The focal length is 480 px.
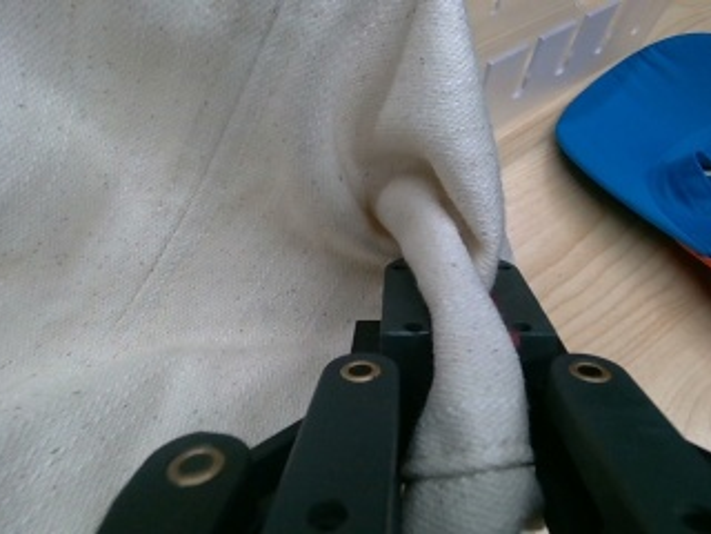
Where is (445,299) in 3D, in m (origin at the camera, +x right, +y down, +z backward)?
(0.016, 0.006, -0.085)

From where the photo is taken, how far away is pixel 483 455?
0.068m

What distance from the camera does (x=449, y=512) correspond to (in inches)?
2.61

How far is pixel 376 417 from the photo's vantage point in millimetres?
65

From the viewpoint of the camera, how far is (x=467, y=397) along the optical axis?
0.238ft

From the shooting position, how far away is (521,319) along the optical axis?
0.087 metres

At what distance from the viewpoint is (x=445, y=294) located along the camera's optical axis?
8.6cm

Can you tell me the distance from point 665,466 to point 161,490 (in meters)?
0.058

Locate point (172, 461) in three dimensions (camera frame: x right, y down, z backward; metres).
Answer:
(-0.023, 0.024, -0.062)

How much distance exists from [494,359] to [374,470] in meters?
0.030

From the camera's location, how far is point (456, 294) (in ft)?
0.278

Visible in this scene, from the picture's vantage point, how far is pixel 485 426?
0.230ft

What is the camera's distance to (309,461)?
5.8cm

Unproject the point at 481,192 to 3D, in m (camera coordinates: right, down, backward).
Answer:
(0.026, -0.015, -0.096)
